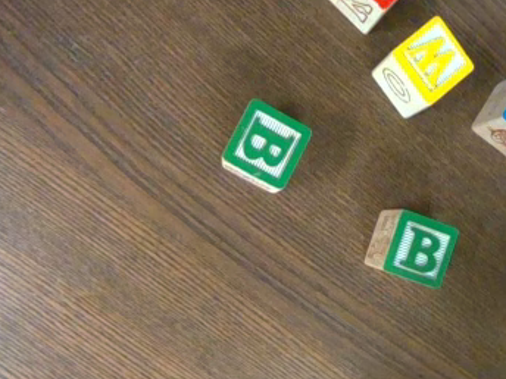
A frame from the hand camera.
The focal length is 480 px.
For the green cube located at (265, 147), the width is 3 cm.
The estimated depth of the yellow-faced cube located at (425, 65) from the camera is 22 cm.
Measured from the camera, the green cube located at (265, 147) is 21 cm away.
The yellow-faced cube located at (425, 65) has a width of 4 cm.
